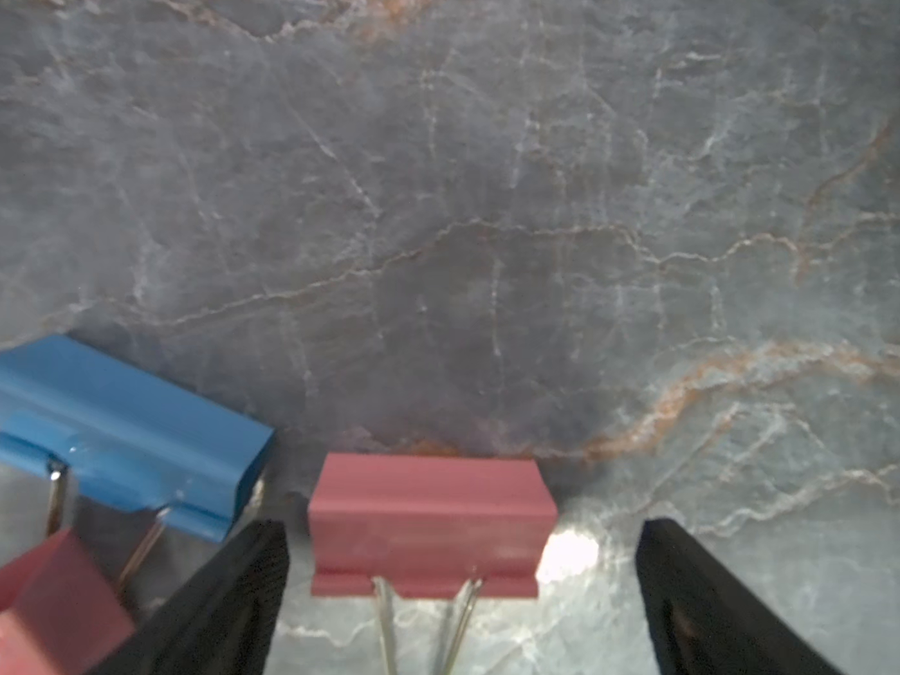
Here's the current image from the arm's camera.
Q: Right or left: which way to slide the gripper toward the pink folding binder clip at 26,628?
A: The pink folding binder clip at 26,628? left.
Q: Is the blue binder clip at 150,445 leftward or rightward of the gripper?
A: Looks like left.
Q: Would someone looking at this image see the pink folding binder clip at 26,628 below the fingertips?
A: Yes.
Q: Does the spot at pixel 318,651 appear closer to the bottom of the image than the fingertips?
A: Yes.
